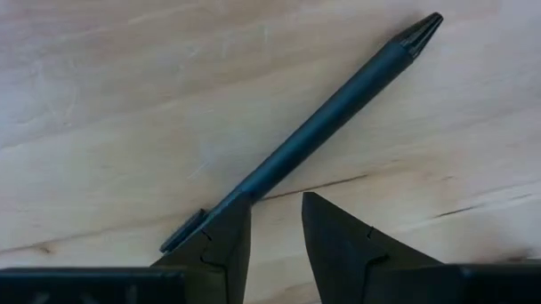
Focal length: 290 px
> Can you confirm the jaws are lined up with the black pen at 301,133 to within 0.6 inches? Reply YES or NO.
NO.
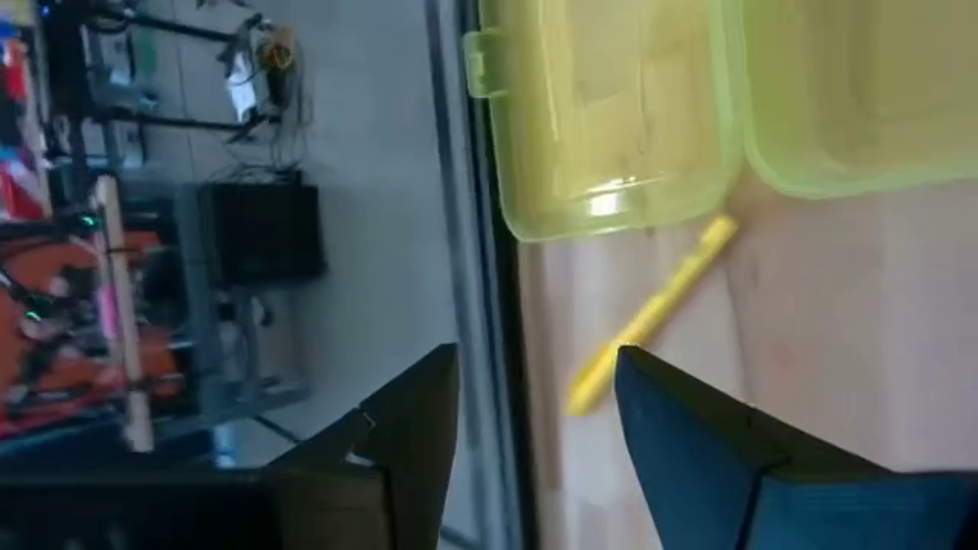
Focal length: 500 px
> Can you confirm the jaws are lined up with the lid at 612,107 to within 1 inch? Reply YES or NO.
NO.
